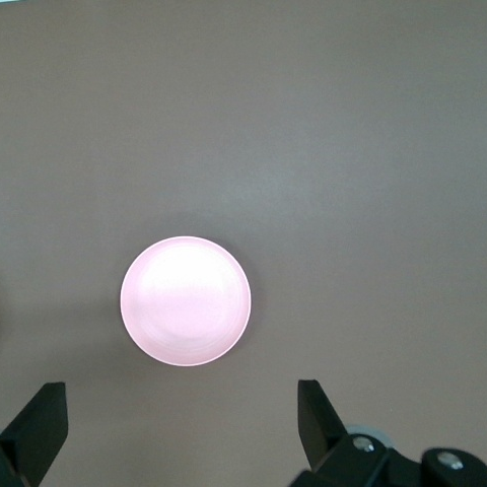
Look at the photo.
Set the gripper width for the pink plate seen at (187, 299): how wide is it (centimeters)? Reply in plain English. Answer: In reality, the pink plate seen at (187, 299) is 19.7 cm wide.
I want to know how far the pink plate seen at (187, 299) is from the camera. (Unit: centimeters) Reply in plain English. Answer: The distance between the lens and the pink plate seen at (187, 299) is 60.9 cm.
